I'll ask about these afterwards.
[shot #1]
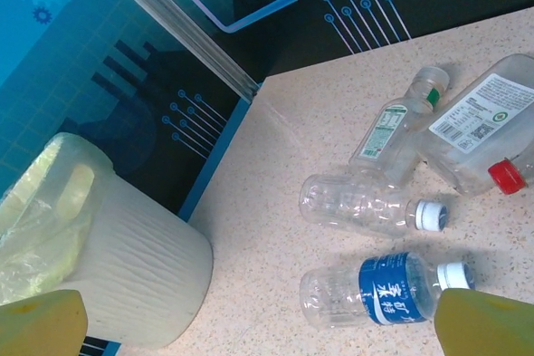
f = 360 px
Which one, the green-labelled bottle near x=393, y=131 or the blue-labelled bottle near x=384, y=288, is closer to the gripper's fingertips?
blue-labelled bottle
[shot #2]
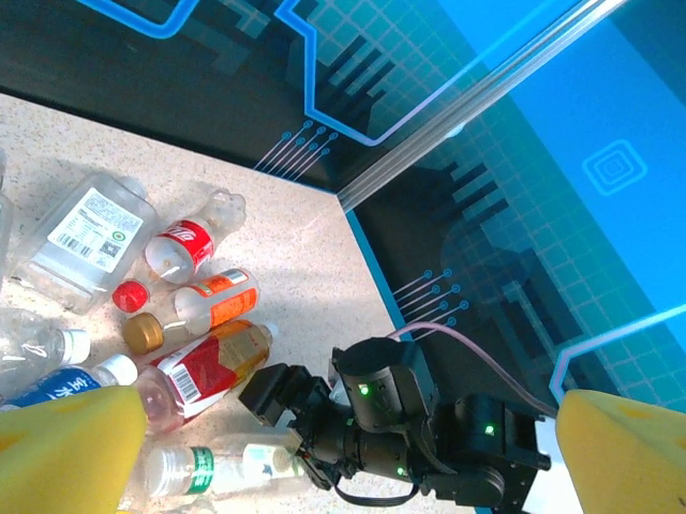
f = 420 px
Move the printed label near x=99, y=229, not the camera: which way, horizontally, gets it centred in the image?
right
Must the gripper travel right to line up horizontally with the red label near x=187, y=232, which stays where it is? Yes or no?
No
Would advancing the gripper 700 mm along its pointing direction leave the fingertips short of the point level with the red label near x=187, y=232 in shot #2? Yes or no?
No
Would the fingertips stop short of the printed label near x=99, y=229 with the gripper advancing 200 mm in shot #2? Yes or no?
Yes
